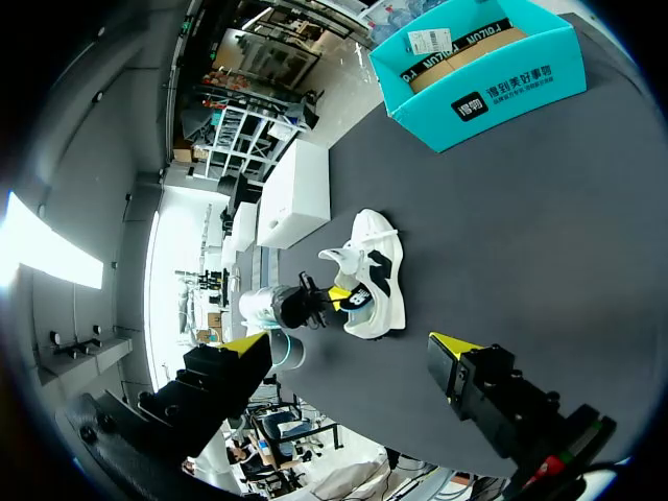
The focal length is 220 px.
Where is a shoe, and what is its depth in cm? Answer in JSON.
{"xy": [370, 258], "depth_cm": 43.1}
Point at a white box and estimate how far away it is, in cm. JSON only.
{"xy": [295, 192], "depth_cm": 63.3}
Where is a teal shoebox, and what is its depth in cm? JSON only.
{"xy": [467, 103], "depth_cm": 25.9}
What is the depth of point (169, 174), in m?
3.560
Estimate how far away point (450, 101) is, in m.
0.262
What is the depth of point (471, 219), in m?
0.345
